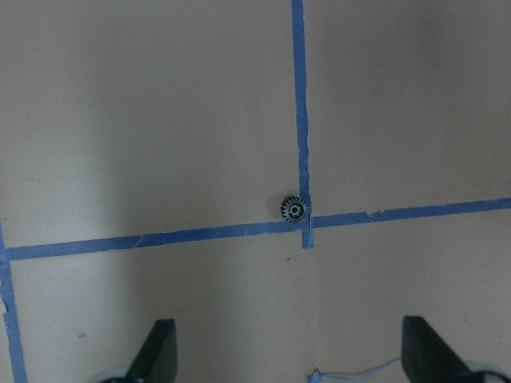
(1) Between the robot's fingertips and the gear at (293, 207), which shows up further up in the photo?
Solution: The gear at (293, 207)
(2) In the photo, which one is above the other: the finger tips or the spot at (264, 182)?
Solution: The spot at (264, 182)
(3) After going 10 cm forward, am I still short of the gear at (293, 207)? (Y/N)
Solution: Y
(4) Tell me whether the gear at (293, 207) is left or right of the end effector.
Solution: Right
